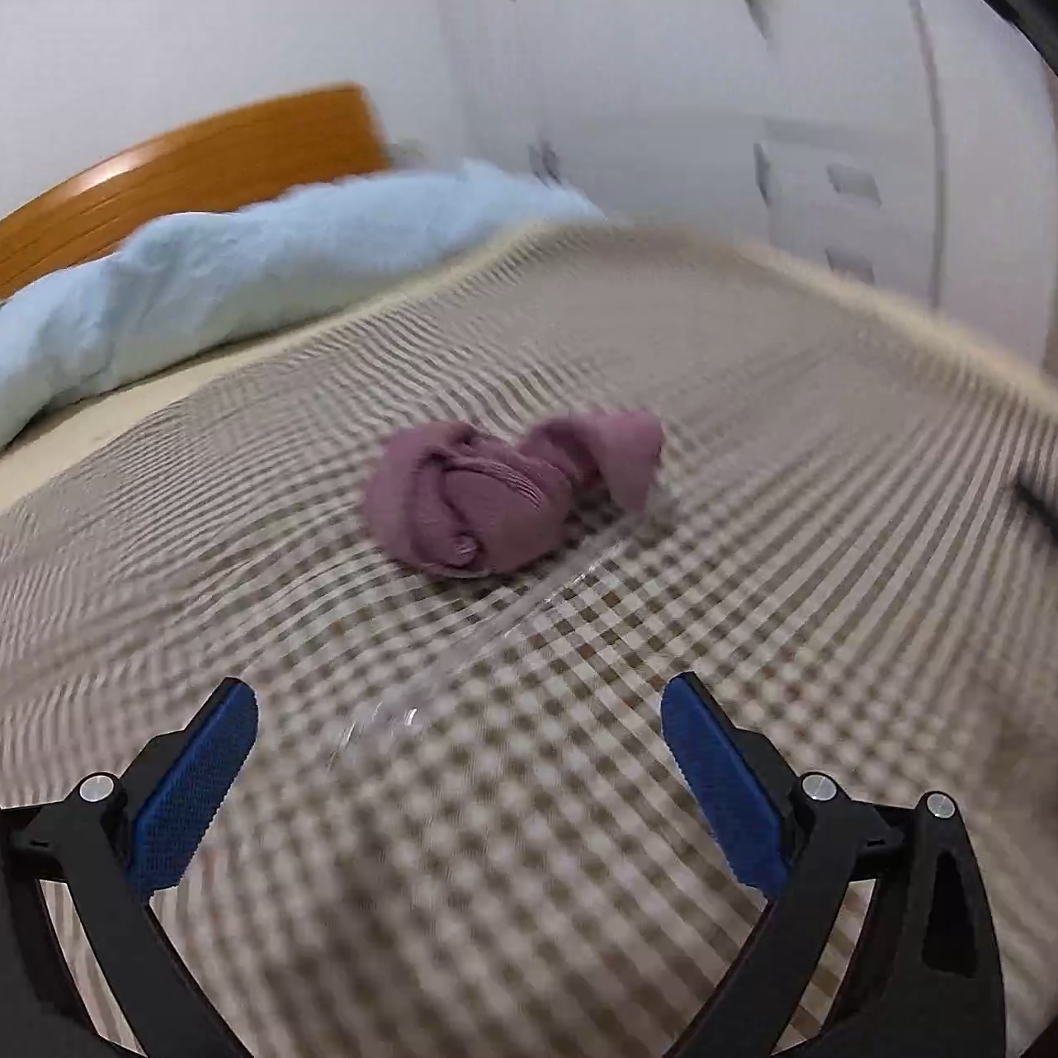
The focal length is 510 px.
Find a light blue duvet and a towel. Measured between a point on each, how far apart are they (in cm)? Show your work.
Light blue duvet: at (195, 281), depth ≈ 53.1 cm
Towel: at (455, 501), depth ≈ 20.1 cm
Gap in the image plane ≈ 46.4 cm
Depth gap = 53.1 − 20.1 = 33.0 cm
Total distance = √(gap in the image plane² + depth gap²) = √(46.4² + 33.0²) = 56.9 cm
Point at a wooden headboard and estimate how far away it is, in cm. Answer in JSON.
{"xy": [236, 158], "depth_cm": 116.7}
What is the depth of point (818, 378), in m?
0.318
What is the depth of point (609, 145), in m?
1.116
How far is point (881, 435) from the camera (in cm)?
25.9
